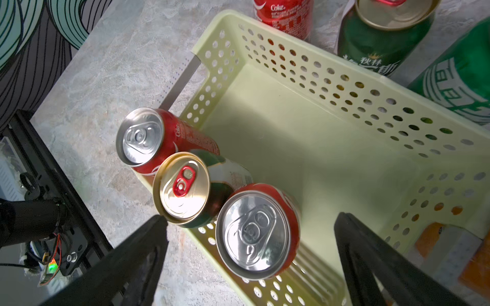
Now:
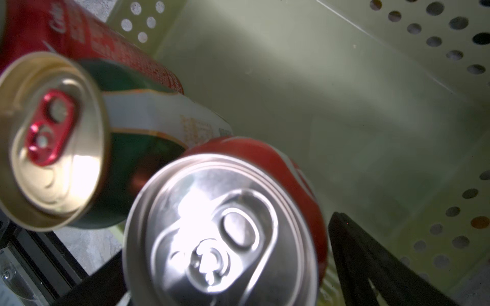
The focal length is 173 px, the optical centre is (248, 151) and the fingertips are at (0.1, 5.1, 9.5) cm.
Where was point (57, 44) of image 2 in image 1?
[177, 141]
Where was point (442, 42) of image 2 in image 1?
[385, 131]
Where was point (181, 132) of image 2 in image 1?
[230, 180]
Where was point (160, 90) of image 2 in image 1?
[222, 161]
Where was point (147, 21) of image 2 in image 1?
[200, 111]
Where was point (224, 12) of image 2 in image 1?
[245, 102]
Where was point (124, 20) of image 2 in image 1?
[188, 113]
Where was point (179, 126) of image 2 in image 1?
[230, 177]
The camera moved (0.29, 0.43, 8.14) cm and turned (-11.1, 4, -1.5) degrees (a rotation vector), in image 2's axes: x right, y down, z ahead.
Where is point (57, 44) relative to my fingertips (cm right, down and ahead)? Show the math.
In image 1: (177, 141)
Lens distortion: small
With the camera's turn undone = (177, 141) rotated by (11.1, -4, 1.5) degrees = (161, 103)
Disparity in x = 161 - 57 = 104 px
Pixels from centre = 161 - 248 = -87 px
Depth = (focal length · move right - pixels from centre · move ahead) / disparity = (173 · 0.29 - (-87) · 8.14) / 104 = (50.17 - (-708.18)) / 104 = 758.35 / 104 = 7.3 cm
Right of the camera ≈ -8.1 cm
Down from the camera ≈ -4.2 cm
From the fingertips = (right, down, depth) - fingertips = (-8.1, -4.2, 7.3) - (0.1, 5.1, 9.5) = (-8.2, -9.3, -2.2) cm
Is that point where the fingertips would close? no
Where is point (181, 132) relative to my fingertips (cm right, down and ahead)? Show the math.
In image 1: (230, 180)
Lens distortion: small
With the camera's turn undone = (230, 180) rotated by (11.1, -4, 1.5) degrees = (218, 146)
Disparity in x = 218 - 181 = 37 px
Pixels from centre = 218 - 248 = -30 px
Depth = (focal length · move right - pixels from centre · move ahead) / disparity = (173 · 0.29 - (-30) · 8.14) / 37 = (50.17 - (-244.2)) / 37 = 294.37 / 37 = 8.0 cm
Right of the camera = (x - centre x) · depth / focal length = (181 - 248) · 8.0 / 173 = -3.1 cm
Down from the camera = (y - centre y) · depth / focal length = (132 - 151) · 8.0 / 173 = -0.9 cm
From the fingertips = (right, down, depth) - fingertips = (-3.1, -0.9, 8.0) - (0.1, 5.1, 9.5) = (-3.2, -6.0, -1.5) cm
Is that point where the fingertips would close? no
